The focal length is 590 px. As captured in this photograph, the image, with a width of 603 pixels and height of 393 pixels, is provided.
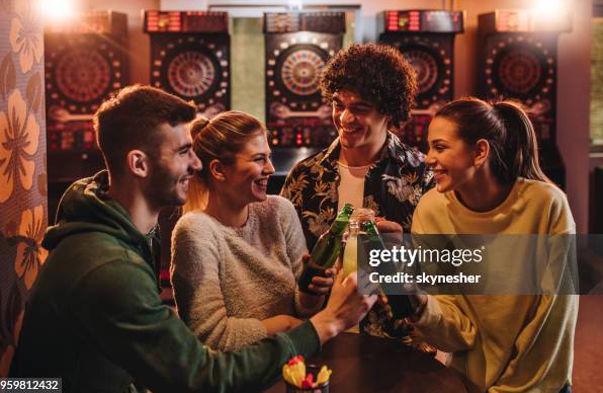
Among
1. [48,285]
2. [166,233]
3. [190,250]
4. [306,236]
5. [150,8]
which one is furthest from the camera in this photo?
[150,8]

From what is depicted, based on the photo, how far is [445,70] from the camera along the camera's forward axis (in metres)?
5.20

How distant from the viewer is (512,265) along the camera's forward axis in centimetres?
188

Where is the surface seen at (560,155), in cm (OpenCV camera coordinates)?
(234, -37, 538)

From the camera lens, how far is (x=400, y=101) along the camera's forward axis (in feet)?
7.76

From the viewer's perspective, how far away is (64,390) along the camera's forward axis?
1308 mm

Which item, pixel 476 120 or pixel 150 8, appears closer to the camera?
pixel 476 120

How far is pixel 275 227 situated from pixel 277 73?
341 centimetres

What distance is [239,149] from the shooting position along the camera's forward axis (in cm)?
179

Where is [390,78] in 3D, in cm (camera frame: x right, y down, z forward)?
(35, -46, 233)

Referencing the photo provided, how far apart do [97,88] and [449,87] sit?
307 cm

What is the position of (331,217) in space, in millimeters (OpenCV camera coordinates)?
(113, 78, 2242)

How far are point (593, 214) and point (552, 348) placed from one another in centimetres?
495

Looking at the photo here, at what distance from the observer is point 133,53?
5.71m

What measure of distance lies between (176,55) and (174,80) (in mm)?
216

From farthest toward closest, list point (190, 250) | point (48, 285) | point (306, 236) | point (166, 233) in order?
1. point (166, 233)
2. point (306, 236)
3. point (190, 250)
4. point (48, 285)

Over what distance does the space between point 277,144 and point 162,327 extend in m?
3.93

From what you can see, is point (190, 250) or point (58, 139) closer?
point (190, 250)

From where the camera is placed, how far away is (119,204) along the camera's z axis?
146cm

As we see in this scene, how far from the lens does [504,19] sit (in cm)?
517

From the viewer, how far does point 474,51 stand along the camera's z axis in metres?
5.79

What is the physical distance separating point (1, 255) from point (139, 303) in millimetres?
523
